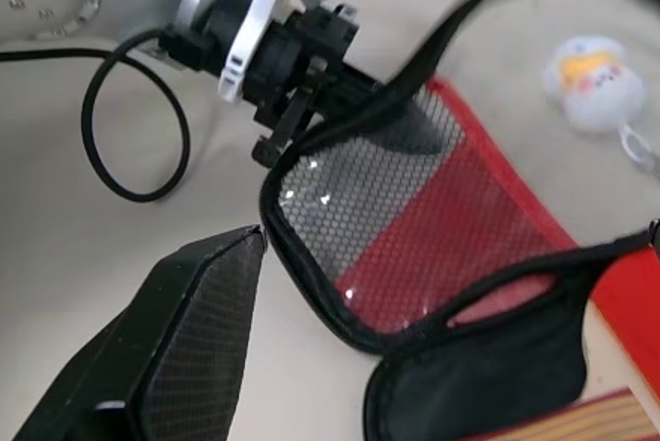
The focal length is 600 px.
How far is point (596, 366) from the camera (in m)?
0.25
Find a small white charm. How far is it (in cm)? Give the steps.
Position in the image: (594, 83)
Edge pixels: (568, 41), (622, 128)
Apparent size = √((622 - 568)² + (128 - 41)²) = 102 px
Physical size ≈ 6.3 cm
Distance from the camera = focal length · physical size / apparent size = 600 · 6.3 / 102 = 37.1 cm
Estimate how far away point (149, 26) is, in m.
0.30
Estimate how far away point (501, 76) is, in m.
0.42
